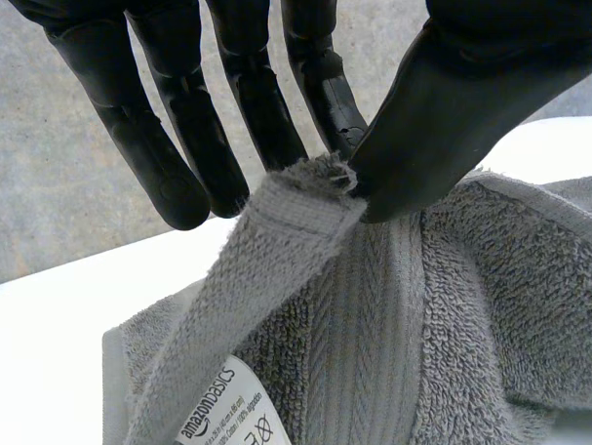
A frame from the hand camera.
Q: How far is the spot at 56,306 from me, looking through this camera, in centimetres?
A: 46.0 centimetres
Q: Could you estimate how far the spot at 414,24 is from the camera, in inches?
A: 29.2 inches
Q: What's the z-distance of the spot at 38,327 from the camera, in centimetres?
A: 42.0 centimetres
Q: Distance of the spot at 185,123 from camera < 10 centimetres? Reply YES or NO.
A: NO
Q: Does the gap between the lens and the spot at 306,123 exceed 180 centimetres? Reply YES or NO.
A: NO
